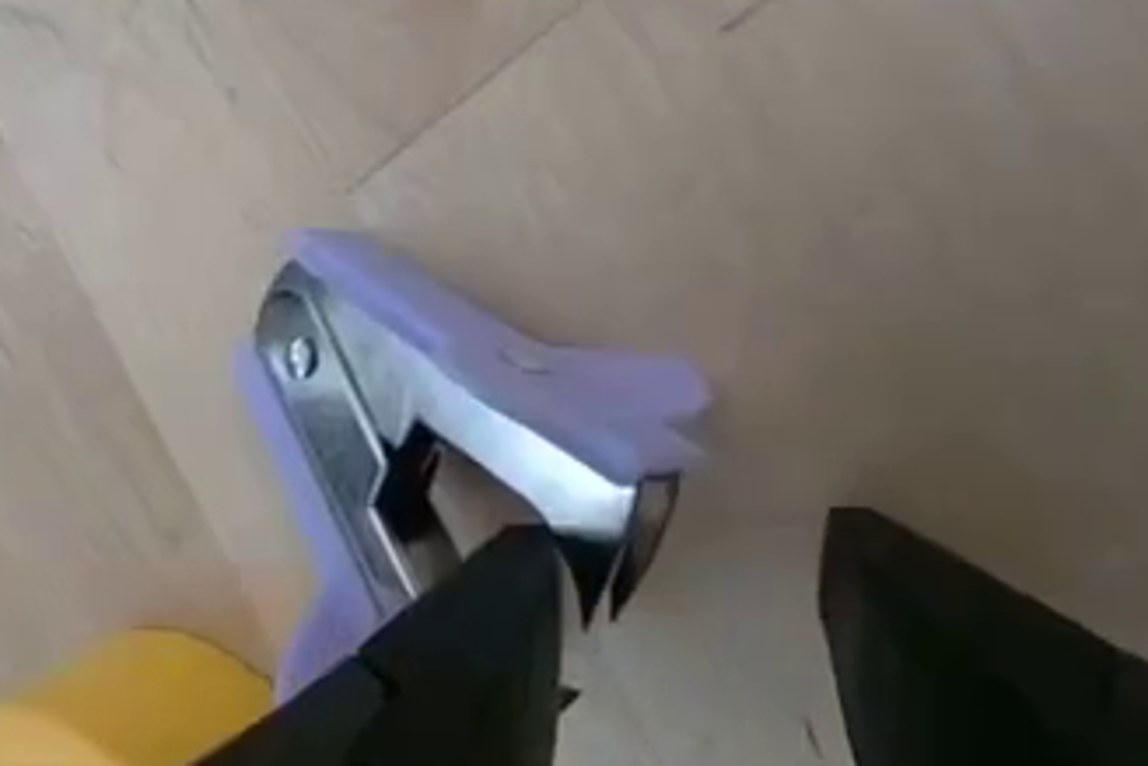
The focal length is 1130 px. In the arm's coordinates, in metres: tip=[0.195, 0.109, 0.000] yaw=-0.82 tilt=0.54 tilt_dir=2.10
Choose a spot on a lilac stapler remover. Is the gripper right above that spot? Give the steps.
Lilac stapler remover: pixel (456, 424)
Where the gripper would land: (690, 549)
Error right in the image ≈ -0.024 m
Error up in the image ≈ 0.011 m
Image right, in the arm's axes = (cos(yaw), sin(yaw)) = (cos(-0.82), sin(-0.82)) = (0.682, -0.731)
Image up, in the arm's axes = (-sin(yaw), cos(yaw)) = (0.731, 0.682)
Move = error right × image right + error up × image up = -0.024 × (0.682, -0.731) + 0.011 × (0.731, 0.682) = (-0.008, 0.025) m
Goal = tip + move = (0.195, 0.109) + (-0.008, 0.025) = (0.187, 0.134) m
Distance to move = √((-0.008)² + 0.025²) = 0.026 m
Lined up (within 0.02 m)? 0.026 ≥ 0.02, so no
